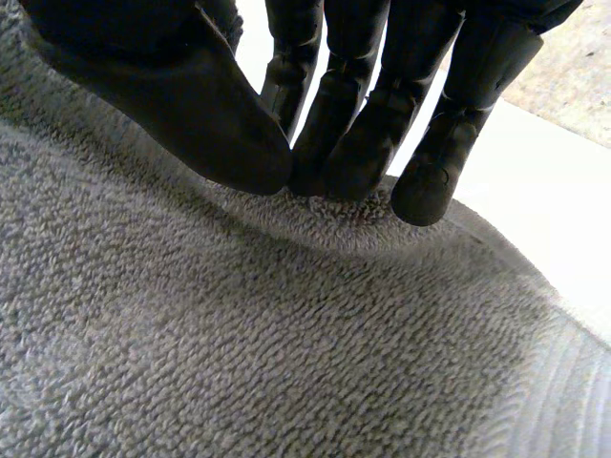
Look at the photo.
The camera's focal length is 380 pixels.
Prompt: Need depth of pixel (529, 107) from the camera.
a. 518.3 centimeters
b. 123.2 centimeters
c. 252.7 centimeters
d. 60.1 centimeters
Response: d. 60.1 centimeters

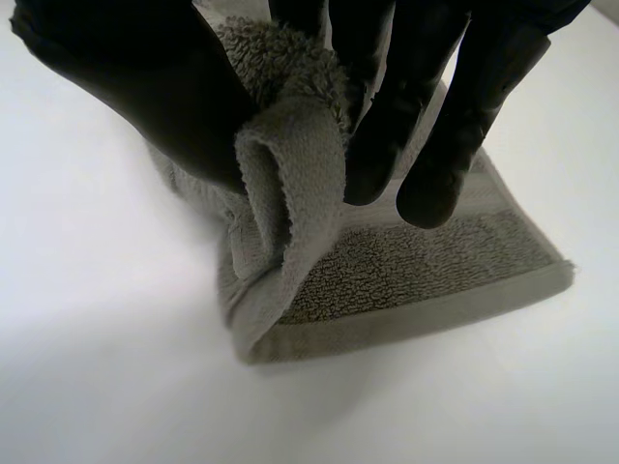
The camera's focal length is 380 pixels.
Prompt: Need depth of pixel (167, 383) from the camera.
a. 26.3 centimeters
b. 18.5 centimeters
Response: b. 18.5 centimeters

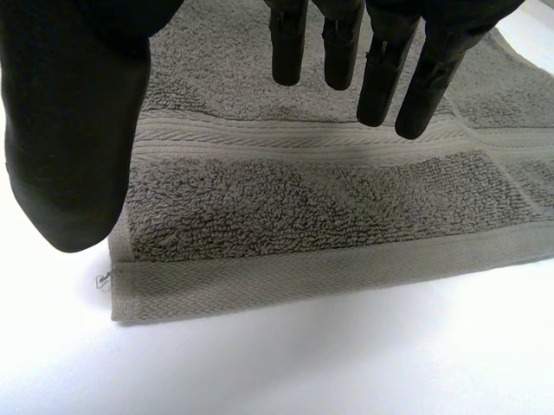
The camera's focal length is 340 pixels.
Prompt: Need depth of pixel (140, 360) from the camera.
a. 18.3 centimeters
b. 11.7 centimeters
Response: b. 11.7 centimeters

